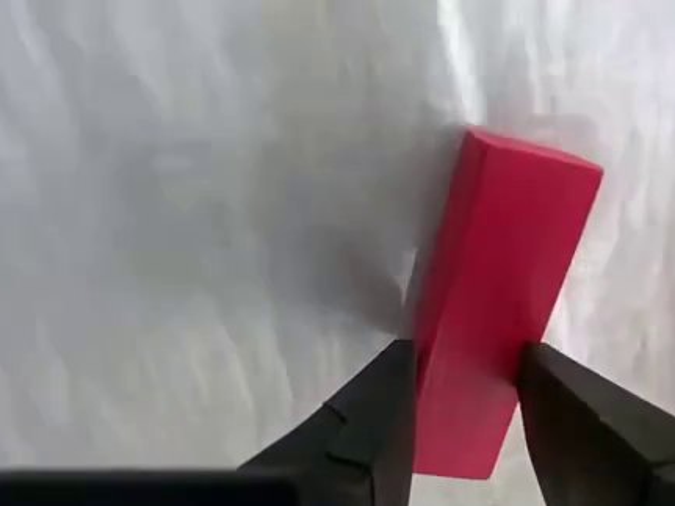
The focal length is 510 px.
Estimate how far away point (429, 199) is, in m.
0.098
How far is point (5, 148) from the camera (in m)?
0.086
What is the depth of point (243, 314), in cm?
10.4
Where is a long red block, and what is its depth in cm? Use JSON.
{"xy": [498, 298], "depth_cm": 9.5}
